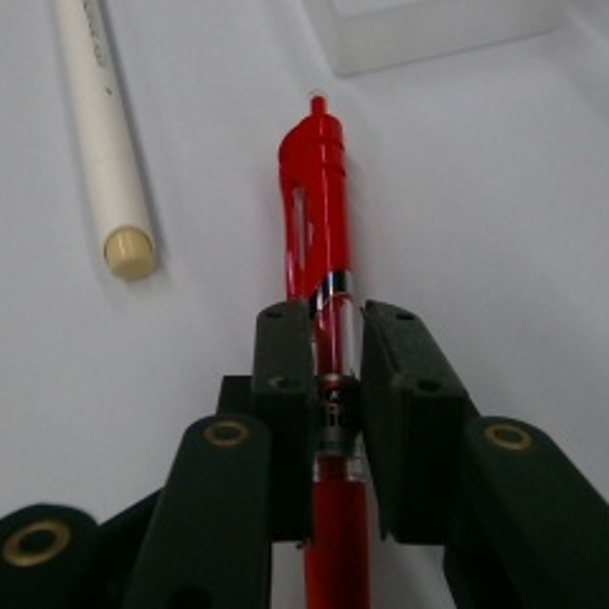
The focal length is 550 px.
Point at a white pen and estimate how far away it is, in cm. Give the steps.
Position in the image: (110, 161)
Opposite edges: (79, 143), (129, 132)
Apparent size = sqrt((129 - 79)^2 + (143 - 132)^2) = 51 px
True size ≈ 1.3 cm
Distance = focal length * true size / apparent size = 550 * 1.3 / 51 = 14.0 cm
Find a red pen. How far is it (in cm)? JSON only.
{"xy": [310, 148], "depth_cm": 11.4}
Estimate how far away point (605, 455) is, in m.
0.111
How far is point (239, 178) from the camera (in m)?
0.143
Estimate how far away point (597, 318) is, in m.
0.124
